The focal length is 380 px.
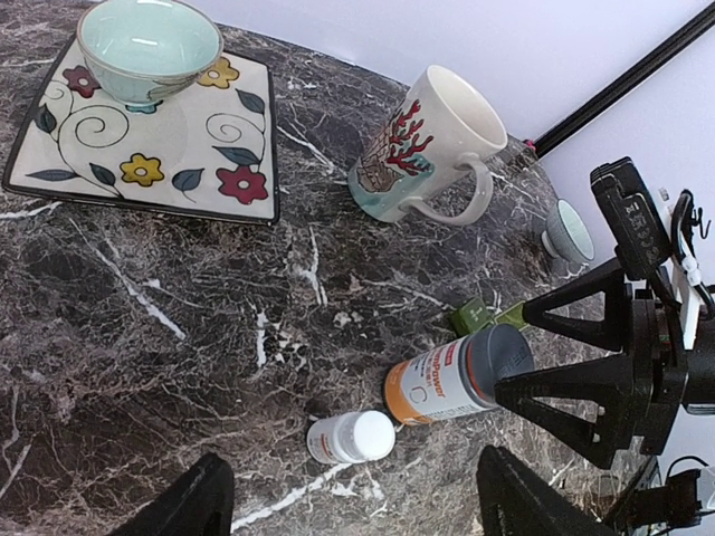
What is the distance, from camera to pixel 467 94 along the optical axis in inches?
12.54

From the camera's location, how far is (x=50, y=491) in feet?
0.462

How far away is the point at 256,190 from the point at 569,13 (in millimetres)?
616

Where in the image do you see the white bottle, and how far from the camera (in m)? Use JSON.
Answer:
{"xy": [349, 437], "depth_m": 0.199}

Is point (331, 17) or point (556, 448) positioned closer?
point (556, 448)

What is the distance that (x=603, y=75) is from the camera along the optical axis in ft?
2.040

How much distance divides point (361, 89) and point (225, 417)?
0.428 m

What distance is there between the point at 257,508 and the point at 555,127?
92.7 cm

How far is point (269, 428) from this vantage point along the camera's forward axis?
0.758 ft

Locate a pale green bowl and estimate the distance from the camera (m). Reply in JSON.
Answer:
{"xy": [146, 46], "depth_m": 0.256}

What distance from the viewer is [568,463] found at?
378mm

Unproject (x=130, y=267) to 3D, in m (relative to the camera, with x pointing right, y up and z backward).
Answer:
(-0.144, 0.002, -0.226)

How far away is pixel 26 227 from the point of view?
19.1 centimetres

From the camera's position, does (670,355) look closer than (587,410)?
Yes

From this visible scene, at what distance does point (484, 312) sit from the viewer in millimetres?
362

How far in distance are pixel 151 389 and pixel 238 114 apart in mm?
244

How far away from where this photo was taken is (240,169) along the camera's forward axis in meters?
0.295

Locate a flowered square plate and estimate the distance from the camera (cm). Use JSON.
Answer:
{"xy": [202, 156], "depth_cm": 28.3}

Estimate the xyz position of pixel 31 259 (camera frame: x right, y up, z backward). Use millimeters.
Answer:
(-202, 6, -187)

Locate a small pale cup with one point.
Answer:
[569, 229]

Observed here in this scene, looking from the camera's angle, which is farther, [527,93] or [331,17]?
[527,93]
